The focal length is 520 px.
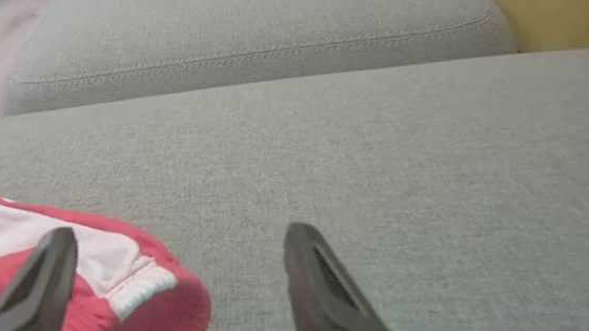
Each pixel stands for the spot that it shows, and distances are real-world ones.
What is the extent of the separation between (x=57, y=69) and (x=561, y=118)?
44.7 centimetres

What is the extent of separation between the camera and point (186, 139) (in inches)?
11.91

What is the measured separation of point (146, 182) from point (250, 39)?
0.303m

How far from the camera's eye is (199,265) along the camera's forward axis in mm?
210

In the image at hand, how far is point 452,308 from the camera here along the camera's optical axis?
0.647 ft

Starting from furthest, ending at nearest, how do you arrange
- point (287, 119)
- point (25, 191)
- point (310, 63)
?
point (310, 63), point (287, 119), point (25, 191)

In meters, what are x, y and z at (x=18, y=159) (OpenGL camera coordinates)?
(-0.169, 0.005, -0.294)

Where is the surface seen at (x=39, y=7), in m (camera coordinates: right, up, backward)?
(-0.985, 0.627, -1.906)

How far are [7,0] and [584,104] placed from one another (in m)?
2.292

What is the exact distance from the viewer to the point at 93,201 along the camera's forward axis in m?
0.248

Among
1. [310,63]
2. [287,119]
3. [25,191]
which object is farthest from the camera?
[310,63]

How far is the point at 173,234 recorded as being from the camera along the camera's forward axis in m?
0.226

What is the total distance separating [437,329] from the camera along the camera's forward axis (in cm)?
18.9

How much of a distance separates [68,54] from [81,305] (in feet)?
1.536

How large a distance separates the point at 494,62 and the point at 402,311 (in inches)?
9.83

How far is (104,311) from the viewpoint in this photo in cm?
13.1

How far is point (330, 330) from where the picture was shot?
3.27 inches

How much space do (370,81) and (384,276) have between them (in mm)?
192

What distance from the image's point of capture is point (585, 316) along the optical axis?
0.196 metres

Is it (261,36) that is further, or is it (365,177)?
(261,36)

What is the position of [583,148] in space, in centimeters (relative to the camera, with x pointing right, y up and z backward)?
(13.5, 0.7, -28.3)

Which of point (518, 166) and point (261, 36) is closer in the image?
point (518, 166)
